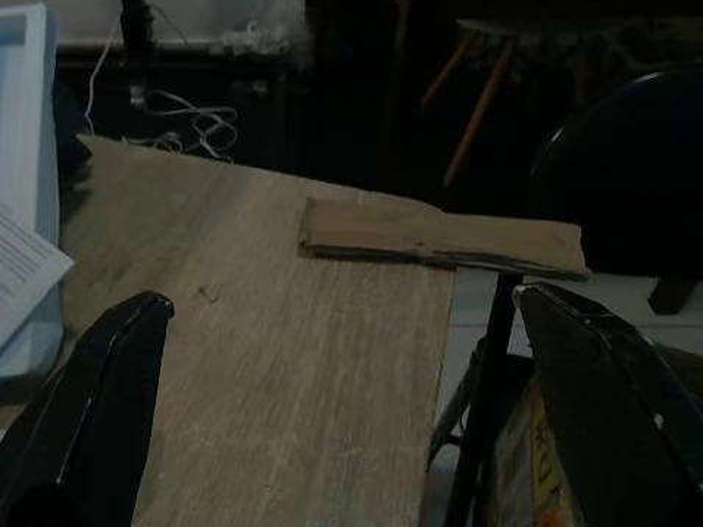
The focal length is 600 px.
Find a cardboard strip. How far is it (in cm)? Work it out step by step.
Location: (441, 237)
Opposite edges: (301, 224), (582, 250)
Size in pixels = √((582 − 301)² + (250 − 224)²) = 282 px
Real size ≈ 14.5 cm
Distance from the camera = focal length × real size ÷ size in pixels = 600 × 14.5 ÷ 282 = 30.9 cm
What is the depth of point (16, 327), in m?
0.241
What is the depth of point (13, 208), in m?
0.264
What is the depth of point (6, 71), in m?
0.297
